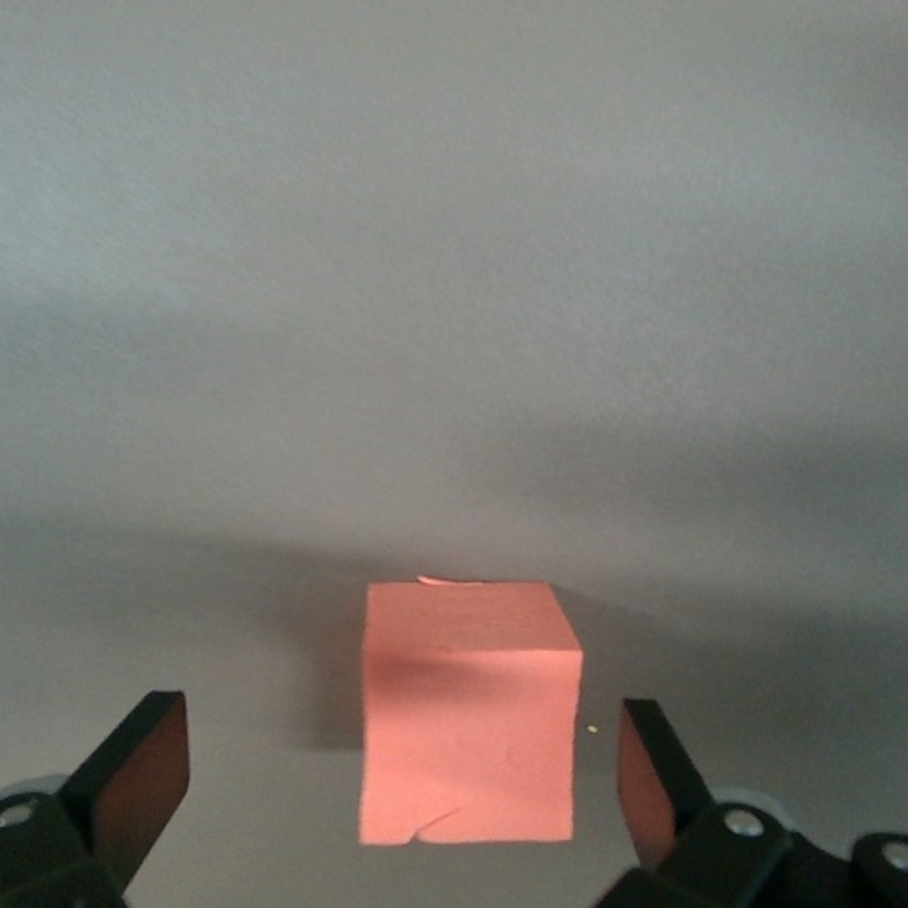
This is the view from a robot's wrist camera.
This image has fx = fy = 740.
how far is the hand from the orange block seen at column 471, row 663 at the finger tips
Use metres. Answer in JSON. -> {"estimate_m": 0.037}
